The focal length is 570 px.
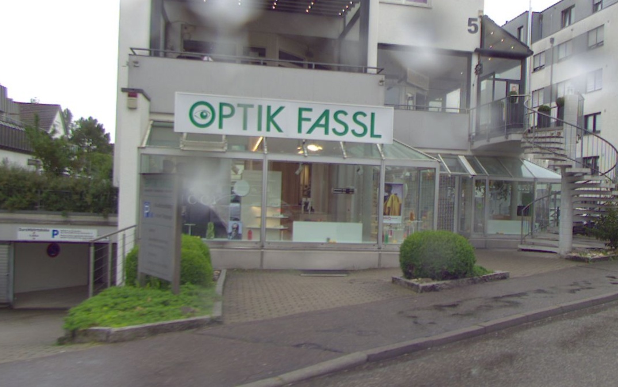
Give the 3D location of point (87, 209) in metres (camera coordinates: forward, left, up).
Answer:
(20.96, 7.89, -0.55)

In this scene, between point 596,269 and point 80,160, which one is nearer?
point 596,269

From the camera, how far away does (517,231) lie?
1890 cm

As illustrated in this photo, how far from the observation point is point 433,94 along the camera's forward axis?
23.2 m

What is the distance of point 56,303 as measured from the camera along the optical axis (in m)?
21.3

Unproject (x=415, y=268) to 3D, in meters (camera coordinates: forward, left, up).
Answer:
(9.71, -1.84, -1.23)

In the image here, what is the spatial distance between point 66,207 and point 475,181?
50.6 feet

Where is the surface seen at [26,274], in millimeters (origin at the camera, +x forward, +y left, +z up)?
(23281, 11144, -3095)

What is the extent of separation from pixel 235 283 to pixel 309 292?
1.76 meters

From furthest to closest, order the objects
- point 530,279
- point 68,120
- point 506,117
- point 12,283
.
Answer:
point 68,120 → point 12,283 → point 506,117 → point 530,279

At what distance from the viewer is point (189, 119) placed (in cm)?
1234

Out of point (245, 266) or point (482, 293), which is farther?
point (245, 266)

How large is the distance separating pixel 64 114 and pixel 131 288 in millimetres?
80820

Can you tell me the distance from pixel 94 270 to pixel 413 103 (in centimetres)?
1387

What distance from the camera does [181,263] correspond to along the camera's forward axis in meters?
8.41

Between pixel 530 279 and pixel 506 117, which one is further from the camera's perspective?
pixel 506 117

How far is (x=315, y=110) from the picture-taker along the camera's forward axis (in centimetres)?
1270

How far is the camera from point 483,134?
62.2 ft

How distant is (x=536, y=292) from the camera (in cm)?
895

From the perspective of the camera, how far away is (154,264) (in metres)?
7.68

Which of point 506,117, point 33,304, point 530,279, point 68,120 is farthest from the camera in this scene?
point 68,120

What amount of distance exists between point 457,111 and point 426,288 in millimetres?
11967

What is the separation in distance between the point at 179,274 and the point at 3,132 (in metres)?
31.1
